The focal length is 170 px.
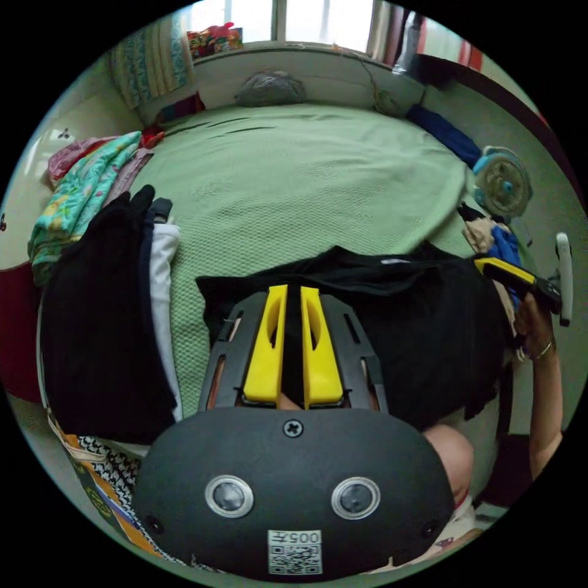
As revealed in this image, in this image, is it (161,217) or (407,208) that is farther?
(407,208)

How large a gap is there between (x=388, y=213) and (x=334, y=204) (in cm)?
12.0

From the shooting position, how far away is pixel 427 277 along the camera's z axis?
0.249 m

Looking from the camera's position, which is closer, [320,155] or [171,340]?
[171,340]

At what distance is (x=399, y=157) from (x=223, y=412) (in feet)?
2.352

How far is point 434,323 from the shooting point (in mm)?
233

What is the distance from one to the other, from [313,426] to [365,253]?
272 millimetres

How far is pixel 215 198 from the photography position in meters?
0.286

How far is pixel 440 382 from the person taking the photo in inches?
7.73

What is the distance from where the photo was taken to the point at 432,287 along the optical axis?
9.80 inches

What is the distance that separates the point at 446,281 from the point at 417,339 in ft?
0.457

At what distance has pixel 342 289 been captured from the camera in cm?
22.4

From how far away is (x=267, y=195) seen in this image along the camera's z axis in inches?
11.44

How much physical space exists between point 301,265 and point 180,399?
268mm

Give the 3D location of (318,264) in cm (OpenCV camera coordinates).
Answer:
(3.2, -4.7, 24.2)

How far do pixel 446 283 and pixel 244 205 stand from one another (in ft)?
1.339

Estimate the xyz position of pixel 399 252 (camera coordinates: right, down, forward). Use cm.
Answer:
(17.7, -7.8, 25.9)

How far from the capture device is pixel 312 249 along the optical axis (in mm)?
262

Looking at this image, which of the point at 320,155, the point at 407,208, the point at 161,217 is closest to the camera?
the point at 161,217

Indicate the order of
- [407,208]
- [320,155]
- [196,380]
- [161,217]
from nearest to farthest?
[196,380]
[161,217]
[407,208]
[320,155]

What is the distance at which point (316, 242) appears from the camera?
268 millimetres

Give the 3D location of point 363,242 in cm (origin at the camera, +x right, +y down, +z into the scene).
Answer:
(11.7, -9.5, 27.5)

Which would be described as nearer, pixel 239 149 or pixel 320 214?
pixel 320 214
